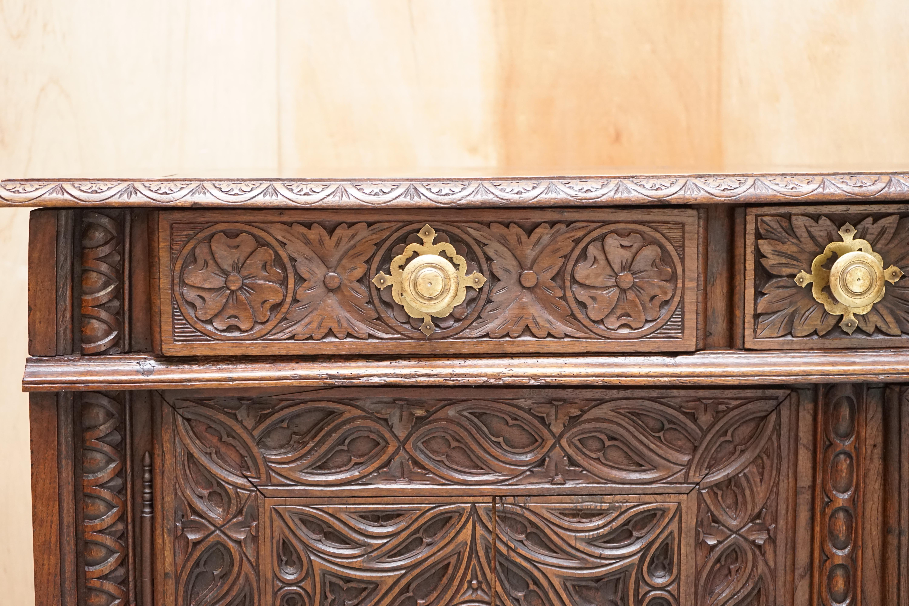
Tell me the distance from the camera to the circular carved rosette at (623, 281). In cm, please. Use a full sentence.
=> The z-distance from the camera to the circular carved rosette at (623, 281) is 77.4 cm.
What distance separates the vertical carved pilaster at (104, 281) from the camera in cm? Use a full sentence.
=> The vertical carved pilaster at (104, 281) appears at a camera distance of 76.6 cm.
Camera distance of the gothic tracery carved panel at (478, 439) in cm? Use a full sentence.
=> Judging by eye, the gothic tracery carved panel at (478, 439) is 80.7 cm from the camera.
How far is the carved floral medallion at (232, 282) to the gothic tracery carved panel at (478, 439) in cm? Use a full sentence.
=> From the carved floral medallion at (232, 282) to the gothic tracery carved panel at (478, 439) it is 25.9 cm.
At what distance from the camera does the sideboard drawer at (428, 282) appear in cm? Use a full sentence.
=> Measured from the camera, the sideboard drawer at (428, 282) is 74.8 cm away.
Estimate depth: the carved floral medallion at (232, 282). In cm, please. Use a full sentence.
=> The distance from the camera to the carved floral medallion at (232, 282) comes out to 76.4 cm.
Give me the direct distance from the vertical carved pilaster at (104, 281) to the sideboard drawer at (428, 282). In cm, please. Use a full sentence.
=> The real-world distance between the vertical carved pilaster at (104, 281) and the sideboard drawer at (428, 282) is approximately 27.9 cm.
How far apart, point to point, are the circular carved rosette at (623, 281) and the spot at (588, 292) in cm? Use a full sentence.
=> Measured point to point, the circular carved rosette at (623, 281) and the spot at (588, 292) are 3.2 cm apart.
